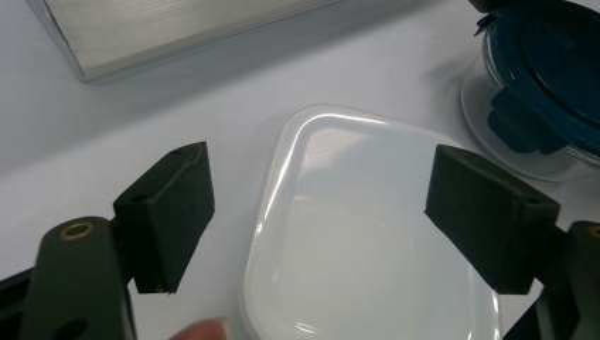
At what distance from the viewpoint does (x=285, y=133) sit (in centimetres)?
15.3

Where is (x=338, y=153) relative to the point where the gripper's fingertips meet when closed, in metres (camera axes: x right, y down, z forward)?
(0.010, -0.010, 0.043)

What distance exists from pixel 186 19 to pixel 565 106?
278mm

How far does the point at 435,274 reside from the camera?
0.20 metres

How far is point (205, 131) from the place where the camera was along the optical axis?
22.0cm

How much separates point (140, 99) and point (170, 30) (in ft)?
0.20

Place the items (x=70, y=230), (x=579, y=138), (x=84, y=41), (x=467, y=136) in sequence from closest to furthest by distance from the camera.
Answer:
(x=70, y=230), (x=579, y=138), (x=84, y=41), (x=467, y=136)

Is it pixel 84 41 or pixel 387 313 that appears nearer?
pixel 387 313

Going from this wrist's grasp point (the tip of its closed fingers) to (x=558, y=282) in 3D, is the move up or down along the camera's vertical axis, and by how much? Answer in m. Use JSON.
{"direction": "down", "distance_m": 0.023}

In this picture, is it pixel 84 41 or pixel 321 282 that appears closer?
pixel 321 282

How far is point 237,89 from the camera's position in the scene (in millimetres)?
241

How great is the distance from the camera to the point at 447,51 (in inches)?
12.01

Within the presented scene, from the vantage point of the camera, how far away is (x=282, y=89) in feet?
0.81

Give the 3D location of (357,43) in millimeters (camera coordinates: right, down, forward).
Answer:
(54, -119, 288)

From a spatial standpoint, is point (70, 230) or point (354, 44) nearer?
point (70, 230)

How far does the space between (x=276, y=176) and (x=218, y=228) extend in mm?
74

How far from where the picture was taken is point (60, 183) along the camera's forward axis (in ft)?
0.61

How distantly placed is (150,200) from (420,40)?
314mm

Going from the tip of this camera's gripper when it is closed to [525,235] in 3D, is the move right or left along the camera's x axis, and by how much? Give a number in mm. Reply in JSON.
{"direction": "right", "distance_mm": 45}

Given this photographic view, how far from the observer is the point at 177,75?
0.24m

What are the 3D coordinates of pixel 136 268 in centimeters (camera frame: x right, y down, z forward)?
(-4.0, 2.4, 7.5)

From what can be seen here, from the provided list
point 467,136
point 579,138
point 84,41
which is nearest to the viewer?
point 579,138

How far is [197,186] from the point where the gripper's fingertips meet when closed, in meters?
0.04

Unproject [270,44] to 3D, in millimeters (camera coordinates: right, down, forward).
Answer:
(-25, -110, 268)

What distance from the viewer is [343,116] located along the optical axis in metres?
0.16

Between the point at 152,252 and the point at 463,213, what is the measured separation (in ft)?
0.28

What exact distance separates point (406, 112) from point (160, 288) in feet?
0.78
